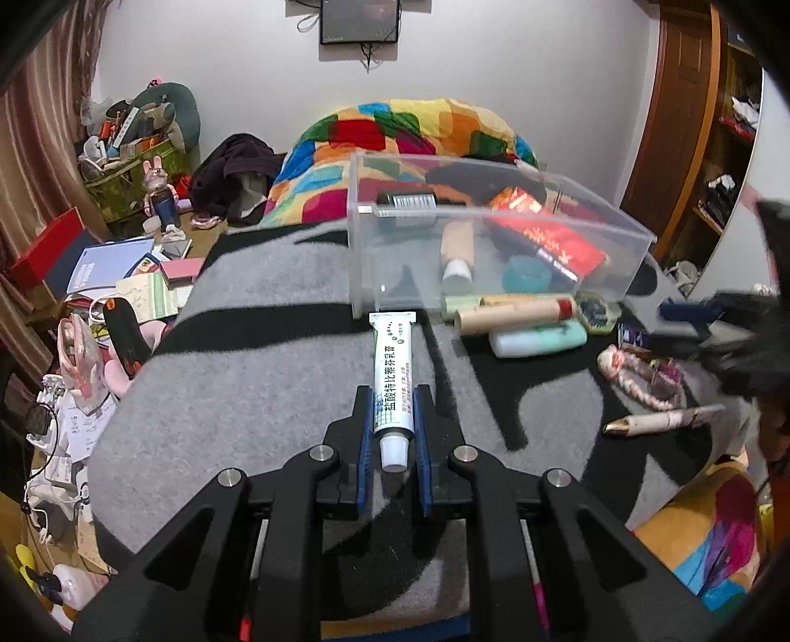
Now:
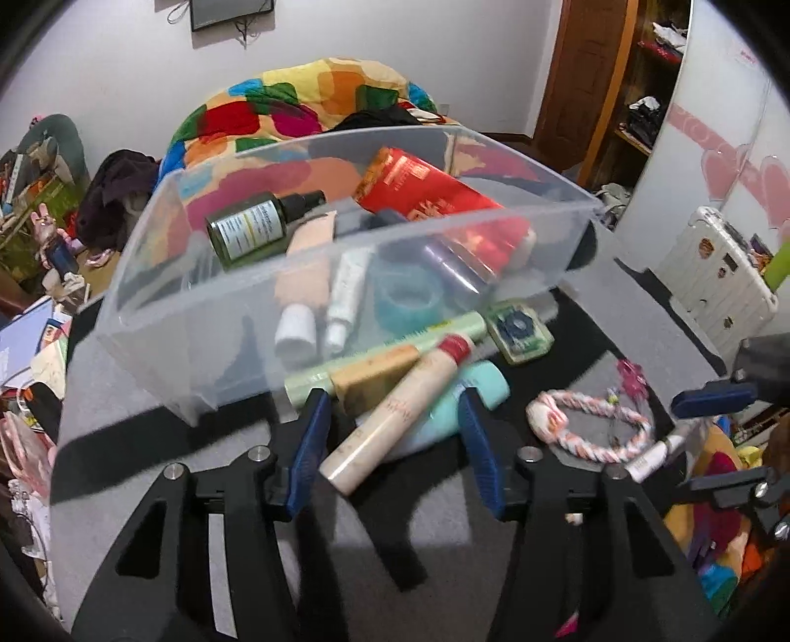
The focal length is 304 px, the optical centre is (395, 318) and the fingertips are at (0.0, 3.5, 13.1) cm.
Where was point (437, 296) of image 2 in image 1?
[546, 276]
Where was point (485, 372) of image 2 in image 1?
[575, 326]
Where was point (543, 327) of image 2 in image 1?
[611, 314]
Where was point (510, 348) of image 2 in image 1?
[589, 321]
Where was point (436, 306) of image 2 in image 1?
[544, 283]
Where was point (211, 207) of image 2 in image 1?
[378, 188]
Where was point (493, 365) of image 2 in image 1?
[580, 324]
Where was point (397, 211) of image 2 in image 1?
[516, 227]
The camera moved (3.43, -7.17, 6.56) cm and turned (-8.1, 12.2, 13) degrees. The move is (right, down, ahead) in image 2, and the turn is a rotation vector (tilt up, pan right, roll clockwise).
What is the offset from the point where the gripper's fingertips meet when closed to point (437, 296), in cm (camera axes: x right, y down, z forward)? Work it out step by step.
In image 1: (546, 276)
Lens distortion: too large to triangulate
Depth ≈ 14.2 cm
Right of the camera = (x - centre x) · depth / focal length = (437 - 395) · 14.2 / 304 = 2.0 cm
Down from the camera = (y - centre y) · depth / focal length = (296 - 318) · 14.2 / 304 = -1.0 cm
From the fingertips = (right, down, depth) - fingertips = (2.0, -1.0, 14.2) - (0.0, 3.5, 13.1) = (2.0, -4.5, 1.1) cm
If I closed now, would that point be between the fingertips? no
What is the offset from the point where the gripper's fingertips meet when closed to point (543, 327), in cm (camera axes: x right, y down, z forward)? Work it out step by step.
In image 1: (611, 314)
Lens distortion: too large to triangulate
Depth ≈ 15.7 cm
Right of the camera ≈ 8.3 cm
Down from the camera ≈ 0.5 cm
From the fingertips = (right, down, depth) - fingertips = (8.3, 0.5, 15.7) - (0.0, 3.5, 13.1) = (8.3, -3.0, 2.6) cm
If I closed now, would that point be between the fingertips? no
